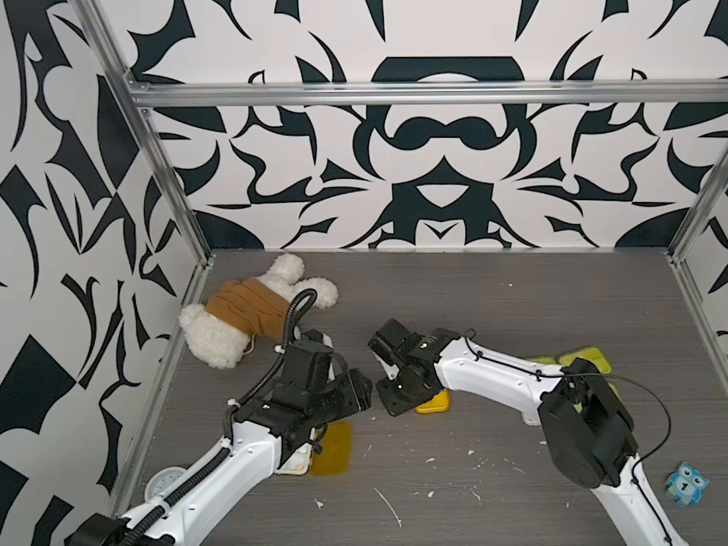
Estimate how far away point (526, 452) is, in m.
0.923
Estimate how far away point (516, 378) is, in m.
0.616
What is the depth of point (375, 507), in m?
0.857
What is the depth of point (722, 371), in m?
1.082
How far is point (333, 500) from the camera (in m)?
0.861
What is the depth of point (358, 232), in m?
1.235
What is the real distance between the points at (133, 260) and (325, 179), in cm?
42.5
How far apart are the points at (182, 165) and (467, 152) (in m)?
0.612
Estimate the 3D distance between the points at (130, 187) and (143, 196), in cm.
8.9
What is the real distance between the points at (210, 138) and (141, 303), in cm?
36.5
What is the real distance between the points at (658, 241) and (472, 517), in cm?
84.1
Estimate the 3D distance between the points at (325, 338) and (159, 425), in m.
0.405
